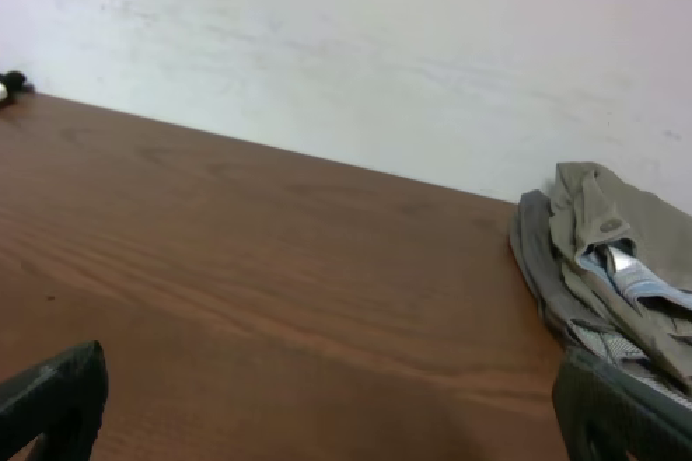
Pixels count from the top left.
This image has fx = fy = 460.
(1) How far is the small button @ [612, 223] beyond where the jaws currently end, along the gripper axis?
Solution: 0.275m
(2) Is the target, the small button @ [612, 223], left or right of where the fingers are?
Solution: right
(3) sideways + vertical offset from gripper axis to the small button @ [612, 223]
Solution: 0.237m to the right; 0.094m down
